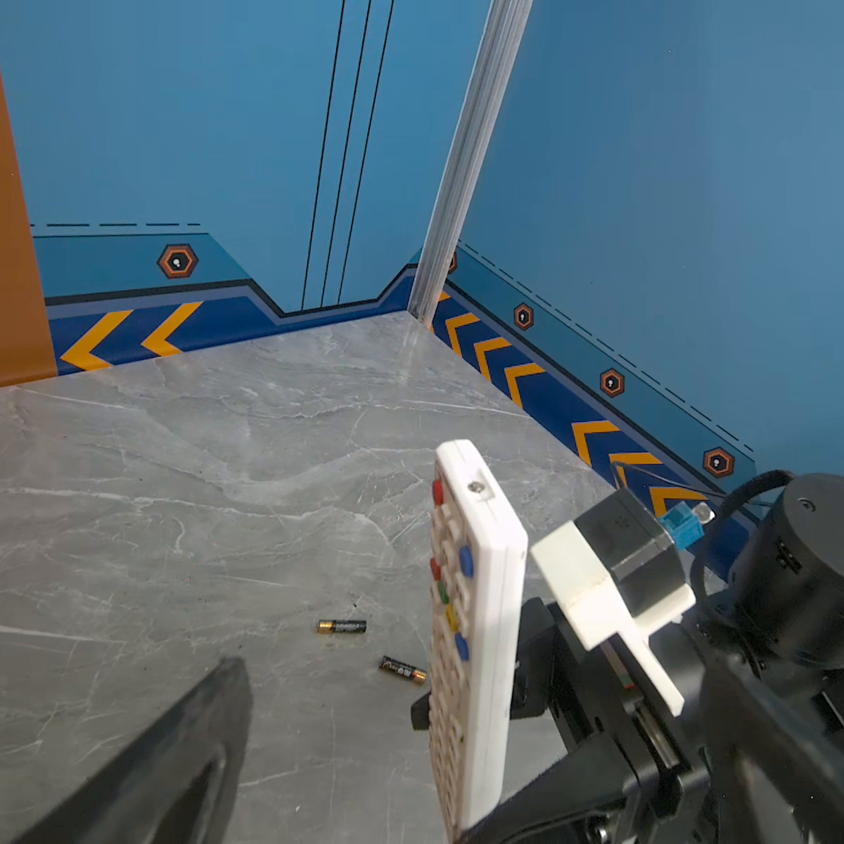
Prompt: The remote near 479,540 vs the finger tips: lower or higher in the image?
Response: higher

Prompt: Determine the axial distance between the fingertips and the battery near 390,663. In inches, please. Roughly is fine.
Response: 9 inches

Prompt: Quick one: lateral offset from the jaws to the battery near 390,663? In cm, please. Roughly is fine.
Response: 8 centimeters to the left

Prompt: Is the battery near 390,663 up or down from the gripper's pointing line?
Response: down

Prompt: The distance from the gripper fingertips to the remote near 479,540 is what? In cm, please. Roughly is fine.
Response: 4 centimeters

